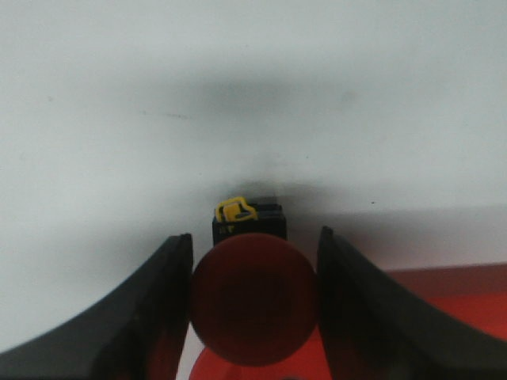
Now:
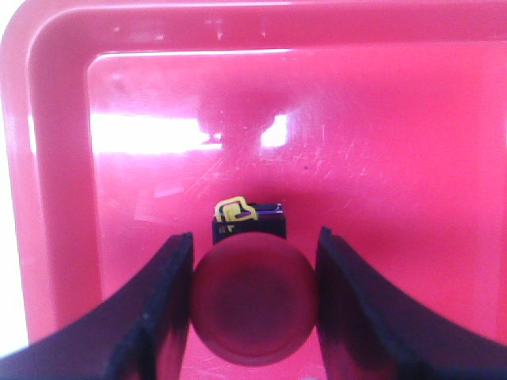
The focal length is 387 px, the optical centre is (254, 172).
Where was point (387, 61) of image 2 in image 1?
out of view
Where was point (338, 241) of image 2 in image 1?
on the gripper
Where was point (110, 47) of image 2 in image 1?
hidden
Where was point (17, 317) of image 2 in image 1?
out of view
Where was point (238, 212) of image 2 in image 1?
moved
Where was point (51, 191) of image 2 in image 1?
out of view
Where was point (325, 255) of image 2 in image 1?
on the gripper
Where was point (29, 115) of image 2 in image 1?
out of view
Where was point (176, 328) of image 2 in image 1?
on the gripper
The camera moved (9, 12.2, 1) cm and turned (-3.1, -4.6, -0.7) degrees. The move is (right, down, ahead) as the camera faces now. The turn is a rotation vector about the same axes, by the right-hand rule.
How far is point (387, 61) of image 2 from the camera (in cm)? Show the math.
Match in image 1: out of view, so can't triangulate
Depth by eye ~ 18.9 cm
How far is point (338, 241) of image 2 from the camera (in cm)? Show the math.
Match in image 1: it moves with the camera, so can't triangulate
Depth by eye ~ 11.4 cm
